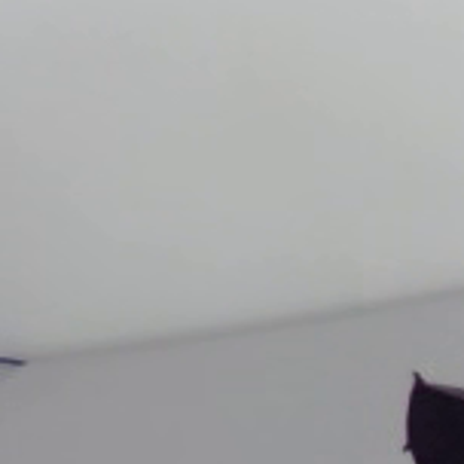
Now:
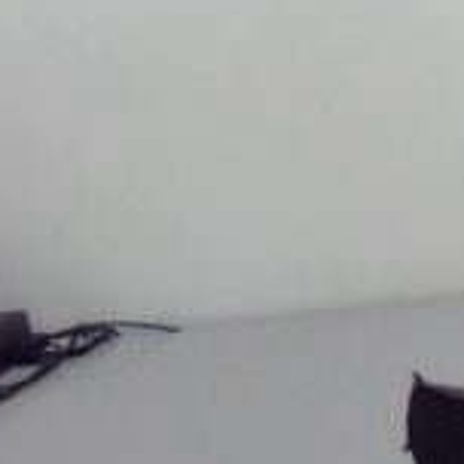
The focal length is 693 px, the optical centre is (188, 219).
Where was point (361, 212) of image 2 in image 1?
[198, 241]
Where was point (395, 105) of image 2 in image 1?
[228, 135]
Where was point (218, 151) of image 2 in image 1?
[54, 184]
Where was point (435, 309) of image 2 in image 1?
[275, 334]
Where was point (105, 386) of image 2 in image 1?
out of view
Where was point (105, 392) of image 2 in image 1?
out of view
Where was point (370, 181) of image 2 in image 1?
[206, 210]
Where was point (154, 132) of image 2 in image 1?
out of view
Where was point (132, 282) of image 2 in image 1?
out of view
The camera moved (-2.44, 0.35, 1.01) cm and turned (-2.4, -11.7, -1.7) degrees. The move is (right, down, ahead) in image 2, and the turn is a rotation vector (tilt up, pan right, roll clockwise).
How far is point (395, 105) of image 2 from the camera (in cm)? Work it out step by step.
Match in image 1: (228, 135)
Lens distortion: too large to triangulate
Depth ≈ 73.2 cm
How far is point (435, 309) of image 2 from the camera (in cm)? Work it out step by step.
Match in image 1: (275, 334)
Lens distortion: too large to triangulate
Depth ≈ 72.8 cm
